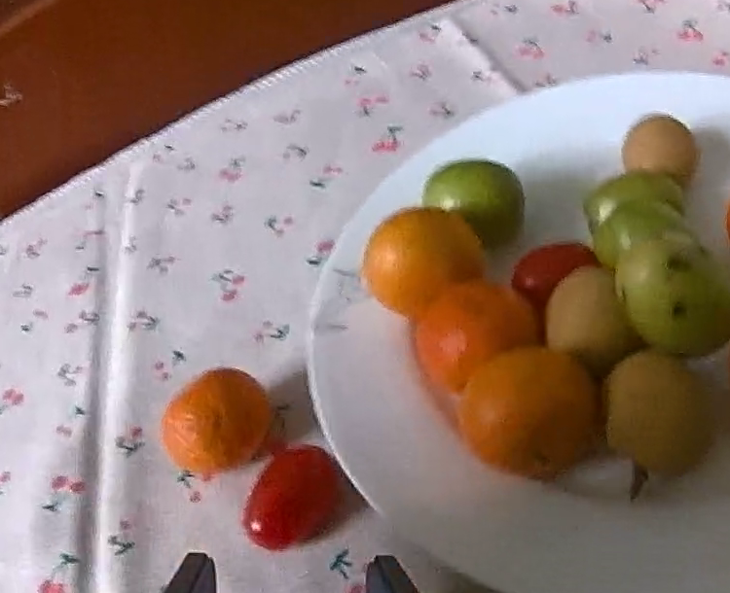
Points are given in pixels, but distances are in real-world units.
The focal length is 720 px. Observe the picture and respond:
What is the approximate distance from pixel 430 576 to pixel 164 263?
190 mm

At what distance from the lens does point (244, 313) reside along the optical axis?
0.865 ft

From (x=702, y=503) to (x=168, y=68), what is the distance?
0.33m

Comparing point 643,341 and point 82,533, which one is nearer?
point 643,341

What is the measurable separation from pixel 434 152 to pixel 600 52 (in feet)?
0.36

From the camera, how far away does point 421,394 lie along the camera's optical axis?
0.20m

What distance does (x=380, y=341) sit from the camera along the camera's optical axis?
0.703 feet

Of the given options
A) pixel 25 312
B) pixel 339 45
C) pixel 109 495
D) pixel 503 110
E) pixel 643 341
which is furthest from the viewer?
pixel 339 45

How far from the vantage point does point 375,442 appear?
7.35 inches

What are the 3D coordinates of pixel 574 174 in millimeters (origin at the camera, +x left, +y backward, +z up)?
(-74, -246, 44)

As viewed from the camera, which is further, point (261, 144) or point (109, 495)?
point (261, 144)

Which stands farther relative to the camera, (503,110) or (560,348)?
(503,110)

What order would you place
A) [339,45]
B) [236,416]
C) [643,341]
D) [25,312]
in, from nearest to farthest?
[643,341] → [236,416] → [25,312] → [339,45]

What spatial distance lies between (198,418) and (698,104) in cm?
20.5

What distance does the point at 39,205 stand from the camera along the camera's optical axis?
1.279ft

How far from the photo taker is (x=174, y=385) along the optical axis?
250 mm

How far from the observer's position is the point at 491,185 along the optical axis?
218 millimetres

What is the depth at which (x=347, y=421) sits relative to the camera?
0.19 metres

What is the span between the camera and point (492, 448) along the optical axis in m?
0.16

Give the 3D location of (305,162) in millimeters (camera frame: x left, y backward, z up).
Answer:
(26, -318, 60)

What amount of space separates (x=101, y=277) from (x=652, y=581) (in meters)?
0.27

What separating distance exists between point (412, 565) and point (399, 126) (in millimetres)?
200

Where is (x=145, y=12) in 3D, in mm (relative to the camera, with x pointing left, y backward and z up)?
(109, -347, 152)
